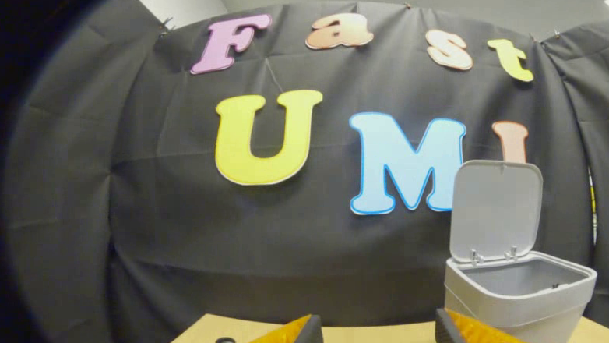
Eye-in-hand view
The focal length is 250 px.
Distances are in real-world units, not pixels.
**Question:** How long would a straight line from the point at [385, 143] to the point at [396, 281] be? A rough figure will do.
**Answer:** Around 0.48 m.

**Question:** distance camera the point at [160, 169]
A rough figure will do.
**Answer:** About 0.85 m from the camera.

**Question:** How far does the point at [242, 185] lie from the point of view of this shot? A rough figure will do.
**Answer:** I'd say 0.77 m.

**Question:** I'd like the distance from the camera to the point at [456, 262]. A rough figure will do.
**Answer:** 0.35 m.

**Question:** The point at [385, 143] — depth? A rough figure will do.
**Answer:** Close to 0.73 m.

